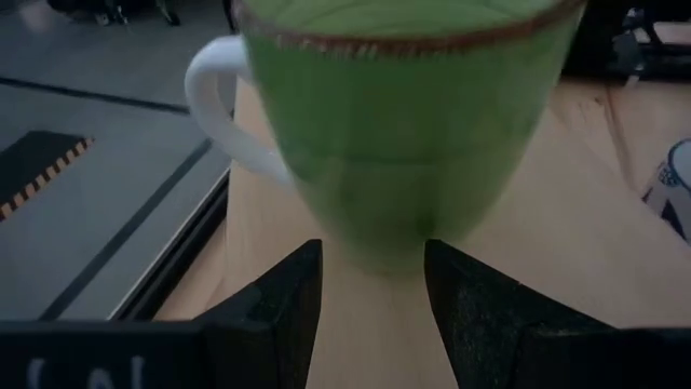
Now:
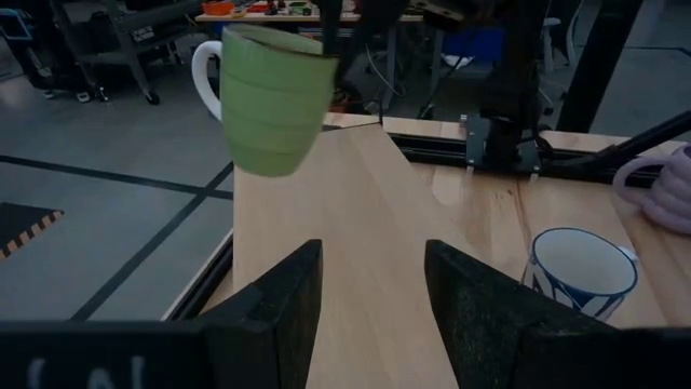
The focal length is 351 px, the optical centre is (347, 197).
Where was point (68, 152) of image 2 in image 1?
[93, 78]
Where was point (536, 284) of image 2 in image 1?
[669, 213]
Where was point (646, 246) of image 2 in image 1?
out of view
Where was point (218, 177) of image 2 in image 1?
hidden
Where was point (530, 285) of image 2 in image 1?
[656, 215]
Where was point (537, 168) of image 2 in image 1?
[640, 67]
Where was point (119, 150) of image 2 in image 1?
[142, 75]
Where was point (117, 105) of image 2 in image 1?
[137, 27]
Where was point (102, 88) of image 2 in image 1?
[120, 8]
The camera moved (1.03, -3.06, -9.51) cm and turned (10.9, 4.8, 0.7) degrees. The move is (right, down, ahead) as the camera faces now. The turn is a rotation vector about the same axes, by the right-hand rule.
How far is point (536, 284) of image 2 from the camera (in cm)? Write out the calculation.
In image 1: (669, 213)
Lens distortion: small
With the camera's turn undone = (669, 213) rotated by (-10.9, -4.8, -0.7) degrees = (626, 274)
Disparity in x = 626 − 536 = 90 px
Pixels from centre = 626 − 347 = 279 px
Depth = (focal length × move right − pixels from centre × move ahead) / disparity = (351 × 1.03 − 279 × (-9.51)) / 90 = (361.53 − (-2653.29)) / 90 = 3014.82 / 90 = 33.5 cm
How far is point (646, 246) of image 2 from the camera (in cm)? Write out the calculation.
In image 1: out of view, so can't triangulate
Depth by eye ≈ 47.0 cm
